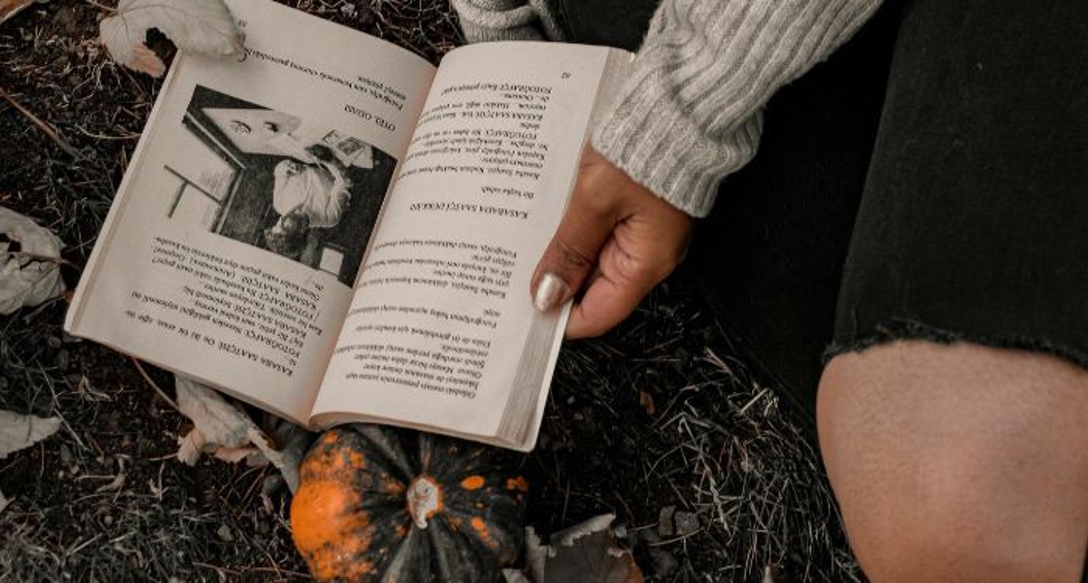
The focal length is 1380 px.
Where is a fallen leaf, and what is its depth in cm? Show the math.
Location: (235, 432)
Edge pixels: (177, 408), (300, 462)
Span in pixels = √((300 − 177)² + (462 − 408)²) = 134 px
Physical span ≈ 6.8 cm
Distance from the camera = focal length × physical span ÷ span in pixels = 1380 × 6.8 ÷ 134 = 70.0 cm
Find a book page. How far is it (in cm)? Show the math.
Location: (467, 244)
Edge pixels: (401, 422), (541, 45)
Span in pixels = √((541 − 401)² + (422 − 45)²) = 402 px
Physical span ≈ 18.6 cm
Distance from the camera = focal length × physical span ÷ span in pixels = 1380 × 18.6 ÷ 402 = 63.9 cm
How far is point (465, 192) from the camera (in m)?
0.645
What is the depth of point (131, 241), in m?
0.668
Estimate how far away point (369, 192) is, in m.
0.680
